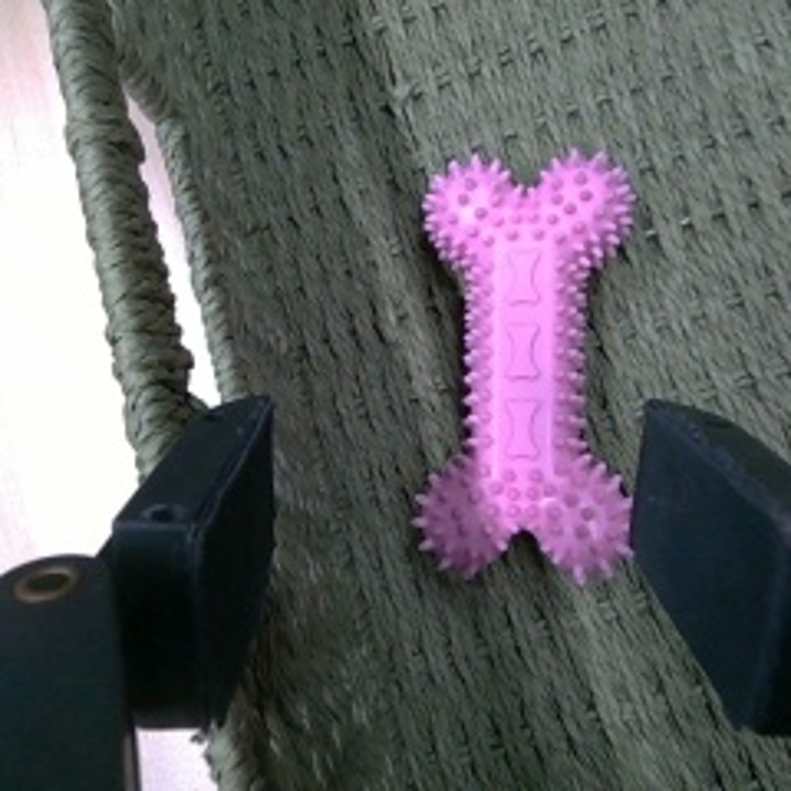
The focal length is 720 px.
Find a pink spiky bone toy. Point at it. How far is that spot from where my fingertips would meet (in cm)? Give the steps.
Where the fingertips would meet: pixel (441, 437), depth ≈ 11.2 cm
Pink spiky bone toy: pixel (522, 238), depth ≈ 19.7 cm
Forward = object depth − fingertip depth = 19.7 − 11.2 = 8.5 cm
Right of the fingertips ≈ 2.9 cm
Down from the fingertips ≈ -4.9 cm
Total distance = √(forward² + right² + down²) = √(8.5² + 2.9² + (-4.9)²) = 10.2 cm
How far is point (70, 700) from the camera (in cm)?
5.3
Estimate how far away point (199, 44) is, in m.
0.246
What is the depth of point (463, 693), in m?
0.207
